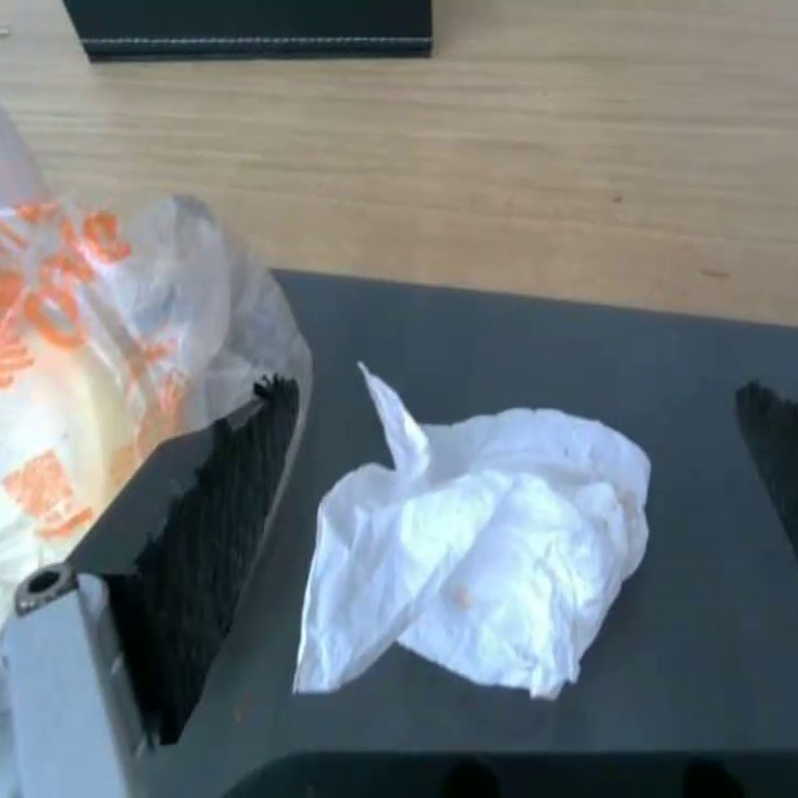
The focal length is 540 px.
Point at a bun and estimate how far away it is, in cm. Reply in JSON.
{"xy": [67, 366], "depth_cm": 12.1}
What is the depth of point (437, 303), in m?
0.233
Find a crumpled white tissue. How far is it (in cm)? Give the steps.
Position in the image: (489, 543)
Endpoints: (317, 525), (617, 597)
Size in pixels = √((617 − 317)² + (597 − 525)²) = 309 px
Actual size ≈ 8.1 cm
Depth = focal length × actual size ÷ size in pixels = 540 × 8.1 ÷ 309 = 14.2 cm
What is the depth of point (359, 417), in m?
0.203
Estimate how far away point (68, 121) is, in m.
0.288
